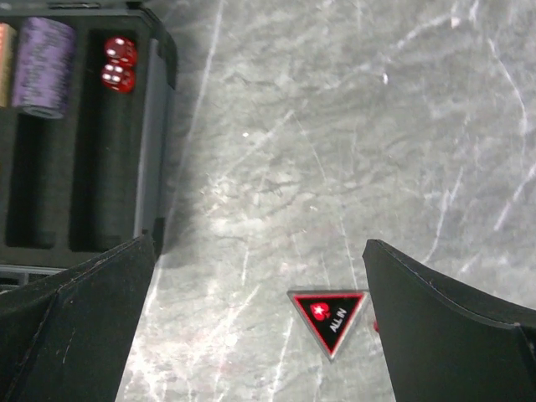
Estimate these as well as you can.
lateral correction for the case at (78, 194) ... 5.7 inches left
fingertip distance (the red die at (120, 49)) ... 8.8 inches
the triangular black-red marker side-to-side offset from the gripper axis ... 2.2 inches right
remaining stroke from the fingertips to the case ... 3.9 inches
